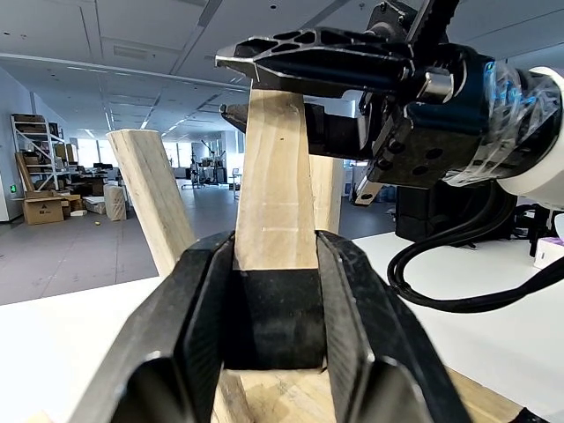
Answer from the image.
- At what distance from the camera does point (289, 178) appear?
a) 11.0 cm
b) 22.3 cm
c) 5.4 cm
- a
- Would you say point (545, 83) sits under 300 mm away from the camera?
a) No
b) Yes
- b
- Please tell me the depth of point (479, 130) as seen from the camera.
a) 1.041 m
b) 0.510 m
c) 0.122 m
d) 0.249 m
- c
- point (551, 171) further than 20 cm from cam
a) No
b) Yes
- a
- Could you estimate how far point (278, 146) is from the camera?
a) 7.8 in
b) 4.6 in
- b
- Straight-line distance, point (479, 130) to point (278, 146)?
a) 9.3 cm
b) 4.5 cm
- a
